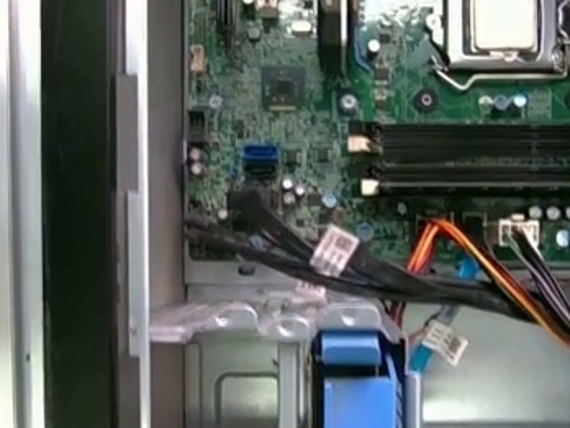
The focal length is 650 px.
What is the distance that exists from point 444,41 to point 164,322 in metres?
0.209

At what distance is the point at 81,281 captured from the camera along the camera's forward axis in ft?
0.563

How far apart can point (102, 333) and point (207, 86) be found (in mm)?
189

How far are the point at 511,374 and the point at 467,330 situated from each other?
0.033m

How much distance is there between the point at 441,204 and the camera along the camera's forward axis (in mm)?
319

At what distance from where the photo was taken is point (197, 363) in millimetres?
339

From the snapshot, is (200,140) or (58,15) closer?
(58,15)

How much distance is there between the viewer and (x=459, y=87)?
0.323 metres

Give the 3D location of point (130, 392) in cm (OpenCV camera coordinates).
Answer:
(-4.2, 4.9, 17.4)

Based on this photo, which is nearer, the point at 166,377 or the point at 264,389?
the point at 166,377

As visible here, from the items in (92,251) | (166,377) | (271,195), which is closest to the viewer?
(92,251)

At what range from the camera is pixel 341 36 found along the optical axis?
263 millimetres

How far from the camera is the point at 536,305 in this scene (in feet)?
0.869

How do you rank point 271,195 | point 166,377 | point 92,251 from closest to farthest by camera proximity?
point 92,251
point 166,377
point 271,195

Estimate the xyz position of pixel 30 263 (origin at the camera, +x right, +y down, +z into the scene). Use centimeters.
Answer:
(-13.7, 2.7, 35.3)

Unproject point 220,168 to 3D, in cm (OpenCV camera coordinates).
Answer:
(-3.2, -2.2, 33.0)

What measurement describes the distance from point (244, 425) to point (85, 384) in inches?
7.14

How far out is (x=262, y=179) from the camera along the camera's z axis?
32.6cm

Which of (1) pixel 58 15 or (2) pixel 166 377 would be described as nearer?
(1) pixel 58 15

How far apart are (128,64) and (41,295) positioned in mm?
66

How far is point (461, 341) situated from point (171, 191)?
0.486 feet

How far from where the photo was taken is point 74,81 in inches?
6.89

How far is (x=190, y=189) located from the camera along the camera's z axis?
329 millimetres
